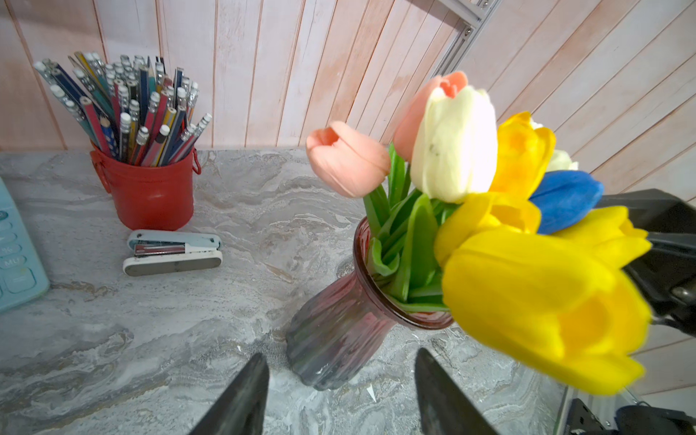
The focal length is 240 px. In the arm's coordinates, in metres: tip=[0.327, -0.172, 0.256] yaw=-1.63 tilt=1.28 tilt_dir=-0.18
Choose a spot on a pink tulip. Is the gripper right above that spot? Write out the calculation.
Pink tulip: pixel (349, 159)
Where the gripper would land: below the picture
Offset right in the picture: about -0.011 m
Offset up in the picture: about 0.073 m
Picture right, in the arm's axes = (cos(yaw), sin(yaw)) = (cos(-1.63), sin(-1.63)) = (-0.059, -0.998)
Picture up, in the arm's axes = (-sin(yaw), cos(yaw)) = (0.998, -0.059)
Move = offset right * picture right + offset up * picture up = -0.011 * (-0.059, -0.998) + 0.073 * (0.998, -0.059) = (0.074, 0.007) m
New position = tip + move = (0.327, -0.172) + (0.074, 0.007) = (0.401, -0.165) m
Length of the move = sqrt(0.074^2 + 0.007^2) = 0.074 m
Lined up (within 0.02 m)? 0.074 >= 0.02, so no
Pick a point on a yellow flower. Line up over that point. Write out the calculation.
Yellow flower: pixel (525, 144)
Where the gripper would land: below the picture
Offset right in the picture: about 0.049 m
Offset up in the picture: about 0.058 m
Picture right, in the arm's axes = (cos(yaw), sin(yaw)) = (cos(-1.63), sin(-1.63)) = (-0.059, -0.998)
Picture up, in the arm's axes = (-sin(yaw), cos(yaw)) = (0.998, -0.059)
Move = offset right * picture right + offset up * picture up = 0.049 * (-0.059, -0.998) + 0.058 * (0.998, -0.059) = (0.055, -0.052) m
New position = tip + move = (0.327, -0.172) + (0.055, -0.052) = (0.382, -0.224) m
Length of the move = sqrt(0.055^2 + (-0.052)^2) = 0.076 m
Lined up before the move (within 0.02 m)? 0.076 >= 0.02, so no
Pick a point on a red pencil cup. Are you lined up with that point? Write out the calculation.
Red pencil cup: pixel (150, 192)
Where the gripper would land: below the picture
Offset right in the picture: about -0.182 m
Offset up in the picture: about 0.195 m
Picture right, in the arm's axes = (cos(yaw), sin(yaw)) = (cos(-1.63), sin(-1.63)) = (-0.059, -0.998)
Picture up, in the arm's axes = (-sin(yaw), cos(yaw)) = (0.998, -0.059)
Move = offset right * picture right + offset up * picture up = -0.182 * (-0.059, -0.998) + 0.195 * (0.998, -0.059) = (0.205, 0.170) m
New position = tip + move = (0.327, -0.172) + (0.205, 0.170) = (0.532, -0.002) m
Length of the move = sqrt(0.205^2 + 0.170^2) = 0.266 m
Lined up (within 0.02 m)? 0.266 >= 0.02, so no
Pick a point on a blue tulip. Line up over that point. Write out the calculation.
Blue tulip: pixel (569, 192)
Where the gripper would land: below the picture
Offset right in the picture: about 0.091 m
Offset up in the picture: about 0.059 m
Picture right, in the arm's axes = (cos(yaw), sin(yaw)) = (cos(-1.63), sin(-1.63)) = (-0.059, -0.998)
Picture up, in the arm's axes = (-sin(yaw), cos(yaw)) = (0.998, -0.059)
Move = offset right * picture right + offset up * picture up = 0.091 * (-0.059, -0.998) + 0.059 * (0.998, -0.059) = (0.054, -0.094) m
New position = tip + move = (0.327, -0.172) + (0.054, -0.094) = (0.381, -0.266) m
Length of the move = sqrt(0.054^2 + (-0.094)^2) = 0.108 m
Lined up before the move (within 0.02 m)? 0.108 >= 0.02, so no
